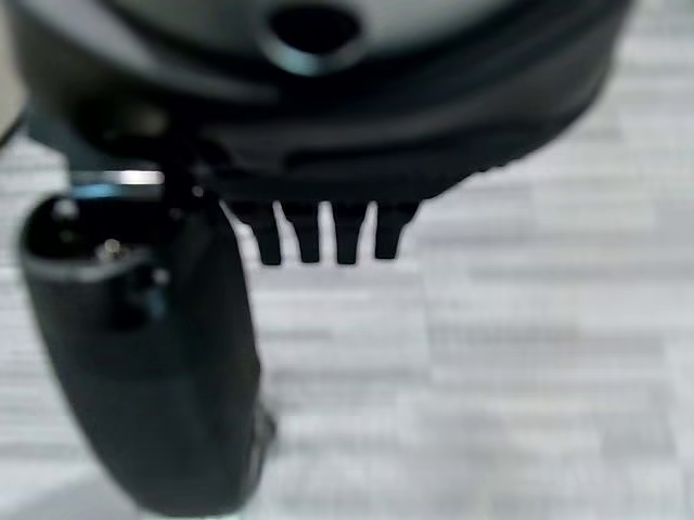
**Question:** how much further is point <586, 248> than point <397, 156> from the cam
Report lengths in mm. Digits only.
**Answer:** 578

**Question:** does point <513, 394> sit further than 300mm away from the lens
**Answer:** yes

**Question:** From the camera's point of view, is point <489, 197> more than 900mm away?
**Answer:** no

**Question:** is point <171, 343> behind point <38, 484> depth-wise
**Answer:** no

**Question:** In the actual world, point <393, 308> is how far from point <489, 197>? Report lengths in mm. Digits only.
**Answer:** 312

